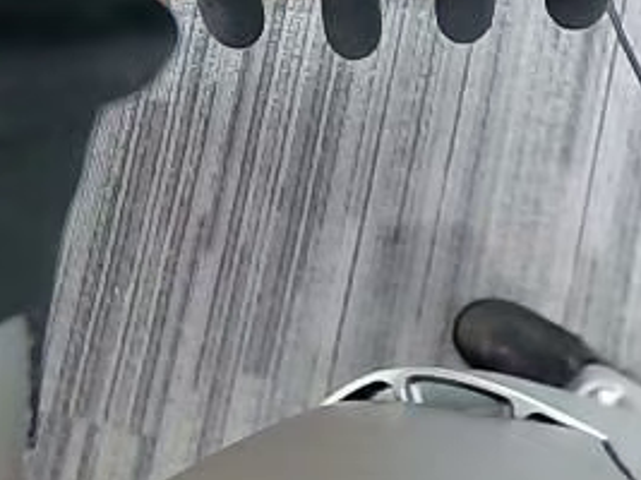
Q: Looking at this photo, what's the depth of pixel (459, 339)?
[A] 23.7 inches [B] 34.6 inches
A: [A] 23.7 inches
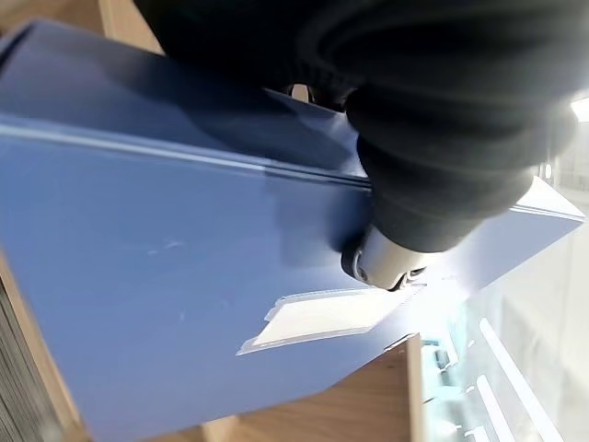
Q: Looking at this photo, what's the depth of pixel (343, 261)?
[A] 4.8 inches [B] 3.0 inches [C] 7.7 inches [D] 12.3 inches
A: [A] 4.8 inches
